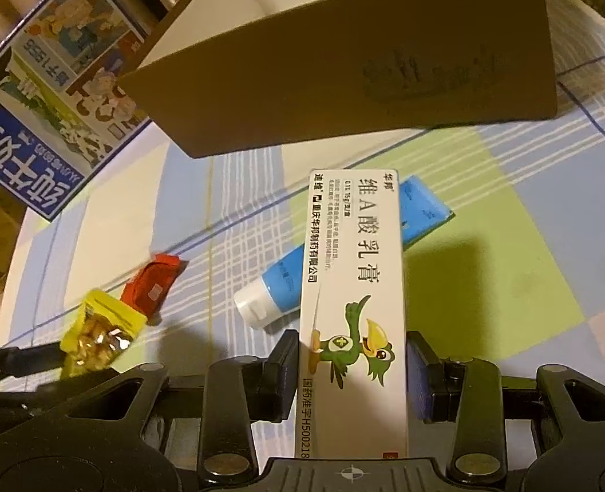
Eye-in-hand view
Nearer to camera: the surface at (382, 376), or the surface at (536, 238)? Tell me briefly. Pretty sure it's the surface at (382, 376).
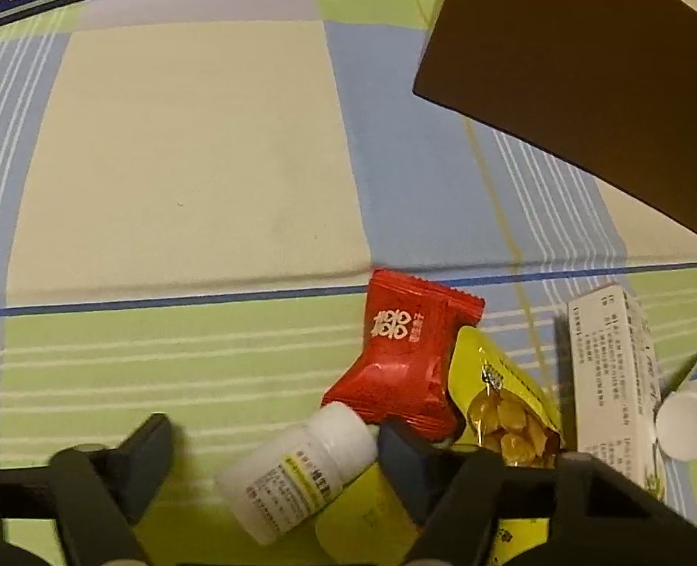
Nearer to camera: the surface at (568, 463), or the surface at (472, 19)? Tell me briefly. Pretty sure it's the surface at (568, 463).
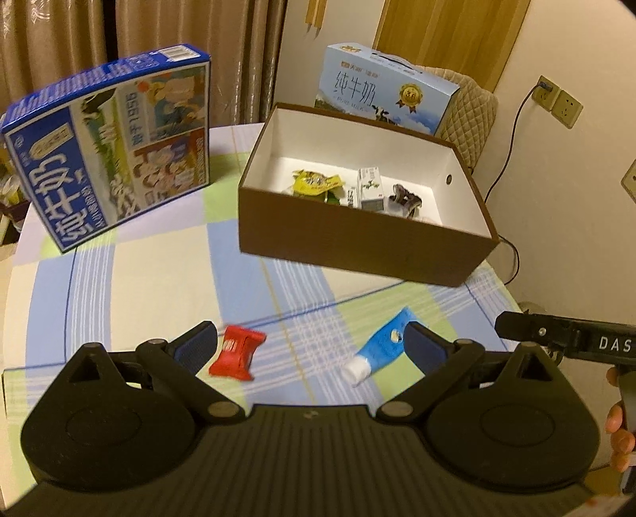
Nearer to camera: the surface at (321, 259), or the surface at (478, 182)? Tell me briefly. Pretty sure it's the surface at (321, 259).
